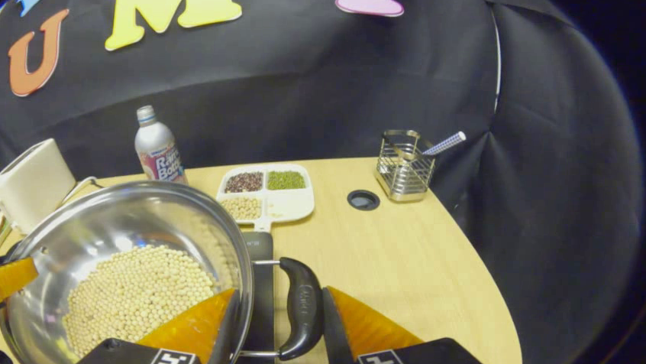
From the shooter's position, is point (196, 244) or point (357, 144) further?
point (357, 144)

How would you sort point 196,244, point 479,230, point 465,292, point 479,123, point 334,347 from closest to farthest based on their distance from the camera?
point 334,347 → point 196,244 → point 465,292 → point 479,123 → point 479,230

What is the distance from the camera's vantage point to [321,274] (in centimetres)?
26.3

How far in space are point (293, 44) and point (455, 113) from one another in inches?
19.06

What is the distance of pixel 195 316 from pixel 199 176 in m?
0.423

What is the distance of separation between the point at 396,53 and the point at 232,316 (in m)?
0.653

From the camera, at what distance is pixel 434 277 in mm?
262

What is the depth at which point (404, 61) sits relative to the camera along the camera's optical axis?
1.741 feet

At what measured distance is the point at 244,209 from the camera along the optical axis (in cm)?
35.7

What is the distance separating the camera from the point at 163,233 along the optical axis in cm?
20.2

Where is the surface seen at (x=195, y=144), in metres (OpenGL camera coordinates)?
(-0.326, 0.117, -0.567)

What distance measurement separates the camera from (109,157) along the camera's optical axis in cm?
50.6

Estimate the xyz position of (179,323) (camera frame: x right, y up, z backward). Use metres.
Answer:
(-0.063, -0.074, -0.080)

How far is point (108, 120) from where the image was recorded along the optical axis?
0.450m

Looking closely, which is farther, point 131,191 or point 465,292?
point 465,292

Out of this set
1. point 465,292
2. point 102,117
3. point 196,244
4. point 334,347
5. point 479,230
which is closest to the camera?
point 334,347

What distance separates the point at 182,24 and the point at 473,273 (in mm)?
780

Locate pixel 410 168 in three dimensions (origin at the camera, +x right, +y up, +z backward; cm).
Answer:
(13.9, 2.5, -36.9)

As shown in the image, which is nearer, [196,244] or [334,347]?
[334,347]

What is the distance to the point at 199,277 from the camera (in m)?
0.176

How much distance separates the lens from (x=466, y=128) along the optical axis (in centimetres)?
64.6

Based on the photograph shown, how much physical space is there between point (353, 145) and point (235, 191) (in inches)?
14.47

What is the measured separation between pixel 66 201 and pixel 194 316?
1.963 ft
